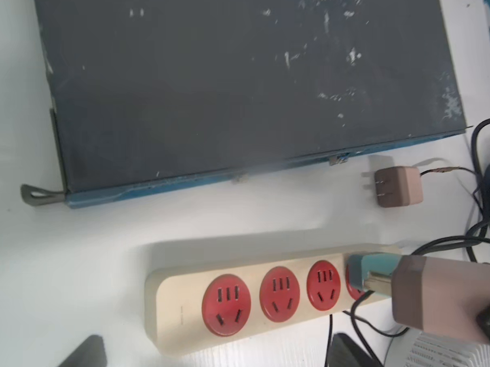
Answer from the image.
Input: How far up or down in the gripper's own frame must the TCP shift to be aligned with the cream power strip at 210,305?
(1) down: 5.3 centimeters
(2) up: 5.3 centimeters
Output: 1
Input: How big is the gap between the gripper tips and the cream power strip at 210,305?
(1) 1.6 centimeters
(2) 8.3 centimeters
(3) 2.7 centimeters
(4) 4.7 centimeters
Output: 2
